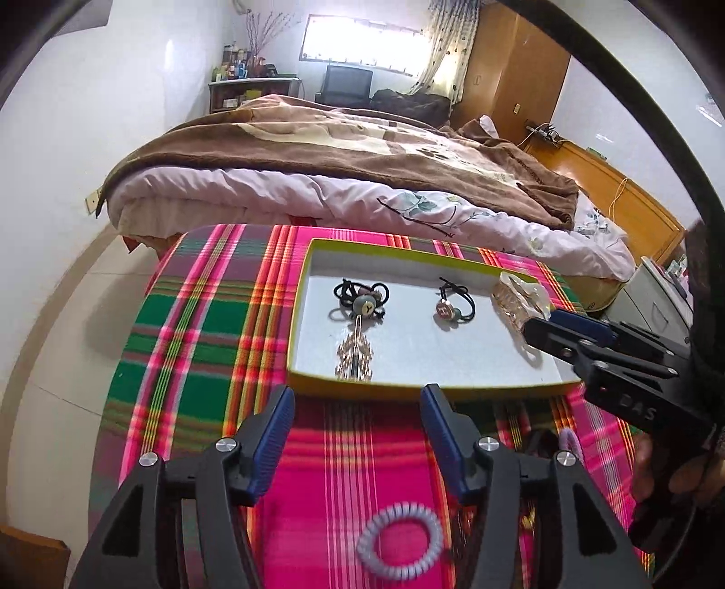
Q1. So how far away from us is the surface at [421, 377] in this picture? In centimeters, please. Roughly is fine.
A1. About 21 cm.

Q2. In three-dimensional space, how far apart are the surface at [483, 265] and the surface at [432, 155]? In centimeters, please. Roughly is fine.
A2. About 90 cm.

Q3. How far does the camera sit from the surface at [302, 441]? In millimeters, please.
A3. About 167 mm.

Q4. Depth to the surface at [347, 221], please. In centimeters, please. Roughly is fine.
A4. About 57 cm.

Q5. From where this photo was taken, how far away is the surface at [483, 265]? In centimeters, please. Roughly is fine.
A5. About 29 cm.

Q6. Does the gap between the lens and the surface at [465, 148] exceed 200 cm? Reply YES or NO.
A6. NO.

